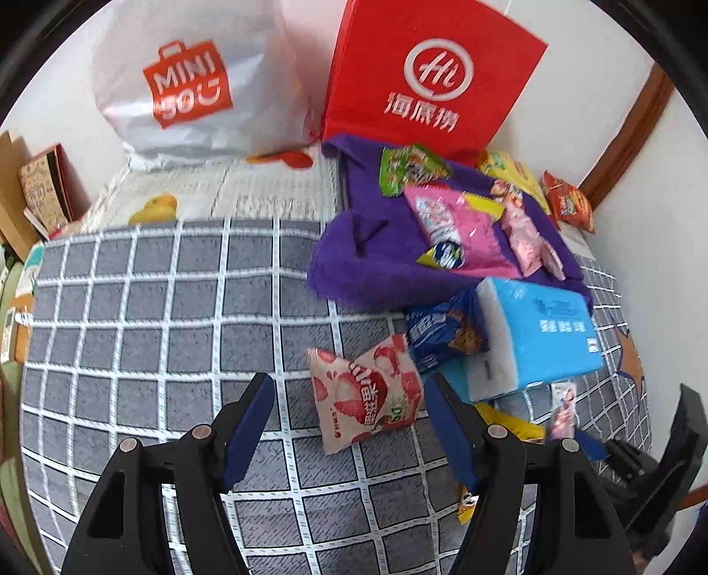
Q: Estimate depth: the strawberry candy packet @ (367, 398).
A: 0.161 m.
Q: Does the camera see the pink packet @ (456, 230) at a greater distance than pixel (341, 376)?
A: Yes.
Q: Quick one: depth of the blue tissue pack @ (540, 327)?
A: 0.170 m.
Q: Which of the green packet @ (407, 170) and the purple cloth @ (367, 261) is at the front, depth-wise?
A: The purple cloth.
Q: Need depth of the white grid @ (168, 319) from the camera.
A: 0.167 m.
